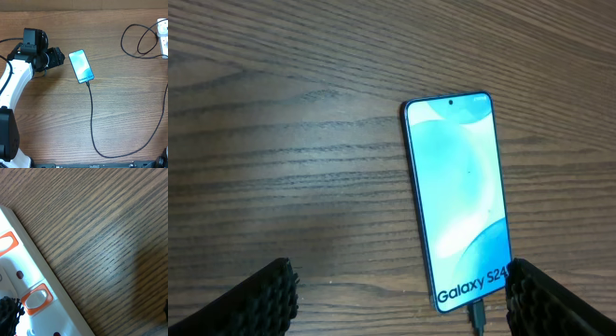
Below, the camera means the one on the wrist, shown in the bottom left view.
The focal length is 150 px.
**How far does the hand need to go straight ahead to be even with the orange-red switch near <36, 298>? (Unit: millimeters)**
Around 17 mm.

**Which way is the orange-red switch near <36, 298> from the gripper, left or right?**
Left.

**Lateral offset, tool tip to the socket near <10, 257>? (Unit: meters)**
Left: 0.069 m.

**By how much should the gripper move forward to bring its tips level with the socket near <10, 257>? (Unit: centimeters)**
Around 3.7 cm.

